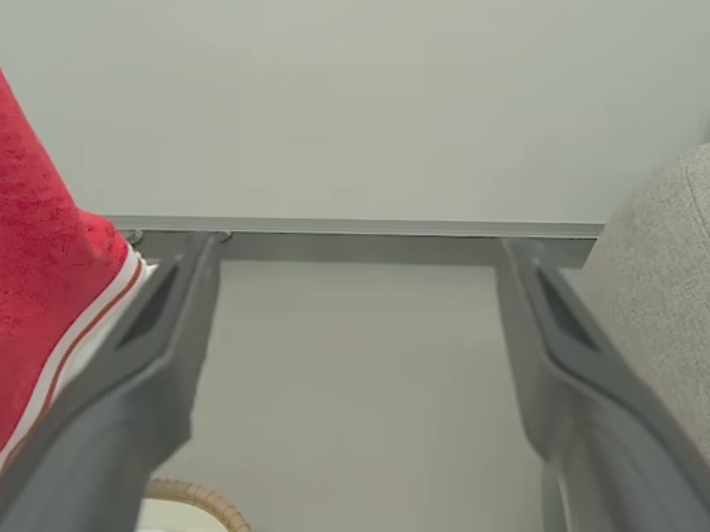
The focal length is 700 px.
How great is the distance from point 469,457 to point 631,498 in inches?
23.23

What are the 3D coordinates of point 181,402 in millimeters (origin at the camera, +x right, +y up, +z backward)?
(-22, -17, -91)

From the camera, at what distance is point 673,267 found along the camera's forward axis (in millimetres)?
356

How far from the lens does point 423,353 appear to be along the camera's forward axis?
2.389ft

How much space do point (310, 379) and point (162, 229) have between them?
9.91 inches

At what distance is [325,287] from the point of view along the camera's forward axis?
0.807 metres

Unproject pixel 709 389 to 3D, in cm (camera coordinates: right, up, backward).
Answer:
(14.9, -5.2, -30.5)

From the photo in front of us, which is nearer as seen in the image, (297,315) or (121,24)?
(121,24)

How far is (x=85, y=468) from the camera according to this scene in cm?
7.2

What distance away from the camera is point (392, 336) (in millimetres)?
748

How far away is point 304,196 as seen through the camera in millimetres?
762

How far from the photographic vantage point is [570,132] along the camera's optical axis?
0.688 meters

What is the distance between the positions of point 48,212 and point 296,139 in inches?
17.72

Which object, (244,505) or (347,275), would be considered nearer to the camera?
(244,505)

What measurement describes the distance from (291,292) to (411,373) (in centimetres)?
17.8

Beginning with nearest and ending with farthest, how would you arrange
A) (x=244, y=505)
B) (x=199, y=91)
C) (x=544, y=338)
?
(x=544, y=338), (x=244, y=505), (x=199, y=91)

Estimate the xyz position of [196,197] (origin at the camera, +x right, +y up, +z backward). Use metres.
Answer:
(-0.177, 0.076, -0.773)

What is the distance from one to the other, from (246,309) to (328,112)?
24.4 cm

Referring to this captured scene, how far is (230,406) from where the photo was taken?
0.687 metres

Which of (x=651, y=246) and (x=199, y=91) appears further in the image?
(x=199, y=91)

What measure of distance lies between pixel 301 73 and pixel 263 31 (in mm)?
54

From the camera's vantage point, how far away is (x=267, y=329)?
762mm

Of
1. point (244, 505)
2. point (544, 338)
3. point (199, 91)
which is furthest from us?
point (199, 91)
